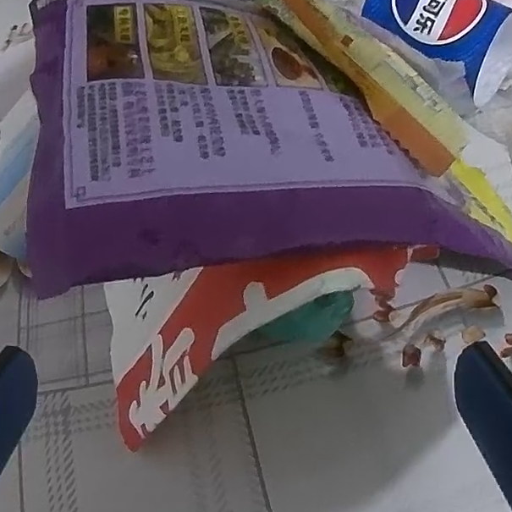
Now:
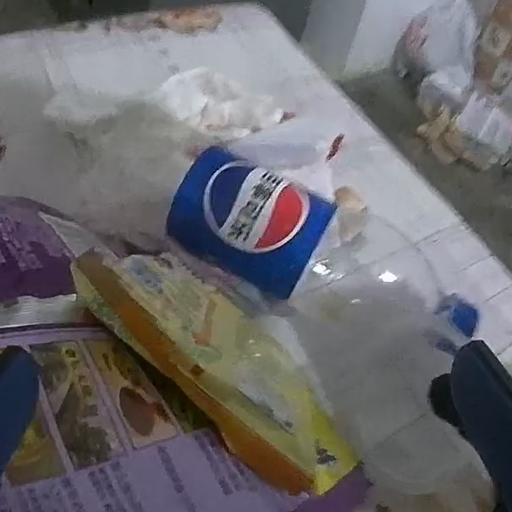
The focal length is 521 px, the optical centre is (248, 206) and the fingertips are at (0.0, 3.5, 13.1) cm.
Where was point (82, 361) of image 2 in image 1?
[244, 24]
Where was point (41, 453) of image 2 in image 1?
[188, 69]
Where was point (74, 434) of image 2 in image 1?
[223, 63]
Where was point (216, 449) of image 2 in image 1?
[359, 113]
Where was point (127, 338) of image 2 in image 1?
[288, 20]
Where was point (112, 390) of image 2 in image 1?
[266, 46]
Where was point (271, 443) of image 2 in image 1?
[414, 116]
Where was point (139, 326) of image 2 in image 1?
[297, 4]
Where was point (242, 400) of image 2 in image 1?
[388, 71]
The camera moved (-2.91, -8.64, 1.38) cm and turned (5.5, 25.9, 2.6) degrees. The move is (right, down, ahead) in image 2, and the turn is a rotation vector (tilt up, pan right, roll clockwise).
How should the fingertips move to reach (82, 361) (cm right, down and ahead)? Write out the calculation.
Match in image 1: (244, 24)
Lens distortion: large, but it has little effect on this depth
Without the rotation = (244, 24) rotated by (-5.5, -25.9, -2.6) degrees = (-14, 68)
Parallax in y = 68 - 361 = -293 px
Pixels from centre = 68 - 206 = -138 px
Depth = (focal length * move down - pixels from centre * move ahead) / parallax = (521 * (-8.64) - (-138) * 1.38) / (-293) = (-4501.44 - (-190.44)) / (-293) = -4311 / (-293) = 14.7 cm
Right of the camera ~ -5.0 cm
Down from the camera ~ 4.7 cm
From the fingertips = (right, down, depth) - fingertips = (-5.0, 4.7, 14.7) - (0.0, 3.5, 13.1) = (-5.0, 1.2, 1.6) cm
Between the fingers? maybe
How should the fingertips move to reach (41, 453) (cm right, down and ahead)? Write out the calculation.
Match in image 1: (188, 69)
Lens distortion: too large to triangulate
Estimated depth ~ 11.3 cm
Right of the camera ~ -5.2 cm
Down from the camera ~ 6.2 cm
From the fingertips = (right, down, depth) - fingertips = (-5.2, 6.2, 11.3) - (0.0, 3.5, 13.1) = (-5.2, 2.7, -1.8) cm
Between the fingers? no
